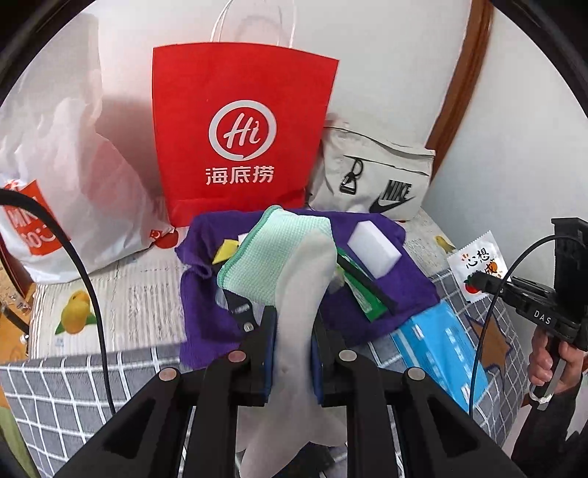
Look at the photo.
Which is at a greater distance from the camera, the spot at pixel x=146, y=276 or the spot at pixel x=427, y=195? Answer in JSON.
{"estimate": "spot at pixel x=427, y=195"}
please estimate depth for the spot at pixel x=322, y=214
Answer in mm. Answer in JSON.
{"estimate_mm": 370}
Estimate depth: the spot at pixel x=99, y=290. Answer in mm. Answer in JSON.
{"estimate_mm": 226}
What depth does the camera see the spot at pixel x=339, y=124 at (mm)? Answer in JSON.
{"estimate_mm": 324}
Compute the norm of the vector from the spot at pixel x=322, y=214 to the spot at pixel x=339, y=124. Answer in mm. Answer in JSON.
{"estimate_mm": 159}
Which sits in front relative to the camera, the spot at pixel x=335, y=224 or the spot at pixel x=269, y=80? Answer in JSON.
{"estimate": "spot at pixel x=269, y=80"}
